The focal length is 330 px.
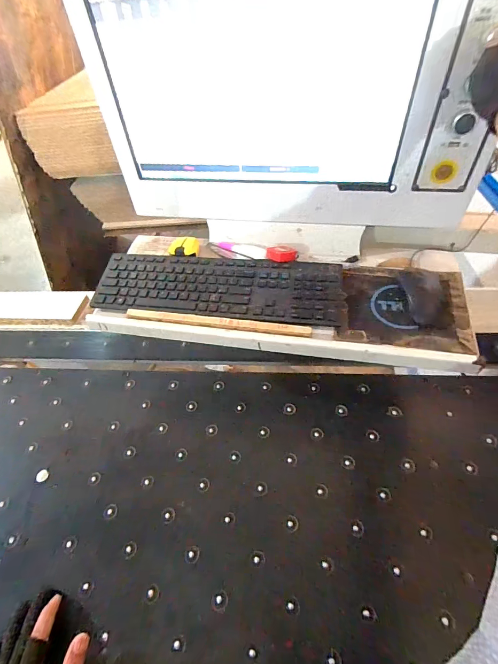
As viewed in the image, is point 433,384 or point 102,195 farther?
point 102,195

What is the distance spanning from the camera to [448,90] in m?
0.428

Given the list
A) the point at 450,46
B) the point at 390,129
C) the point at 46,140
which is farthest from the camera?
the point at 46,140

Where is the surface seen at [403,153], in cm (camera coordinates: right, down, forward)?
(23.4, -27.0, 49.2)

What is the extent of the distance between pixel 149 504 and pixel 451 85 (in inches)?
29.79

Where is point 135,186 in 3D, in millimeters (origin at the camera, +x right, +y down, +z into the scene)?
(-214, -275, 614)

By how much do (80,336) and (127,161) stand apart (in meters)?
0.419

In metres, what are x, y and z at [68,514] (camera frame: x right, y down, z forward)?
(-0.304, 0.306, 0.548)

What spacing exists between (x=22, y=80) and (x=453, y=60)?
1.686 metres

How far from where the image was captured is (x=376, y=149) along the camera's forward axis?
509mm

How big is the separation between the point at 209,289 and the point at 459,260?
47.3cm

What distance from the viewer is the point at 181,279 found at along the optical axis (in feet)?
1.933

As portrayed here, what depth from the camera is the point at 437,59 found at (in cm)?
40.8

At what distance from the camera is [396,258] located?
0.589 metres

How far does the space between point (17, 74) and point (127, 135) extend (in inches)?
49.80

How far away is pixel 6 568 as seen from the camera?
51.3cm

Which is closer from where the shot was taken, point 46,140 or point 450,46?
point 450,46

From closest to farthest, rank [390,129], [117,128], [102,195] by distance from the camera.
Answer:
[390,129] < [117,128] < [102,195]

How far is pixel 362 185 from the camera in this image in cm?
54.5

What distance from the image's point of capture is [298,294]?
1.782 feet

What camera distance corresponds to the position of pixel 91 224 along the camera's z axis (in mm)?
1812

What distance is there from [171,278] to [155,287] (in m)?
0.033

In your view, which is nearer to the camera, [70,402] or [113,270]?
[113,270]
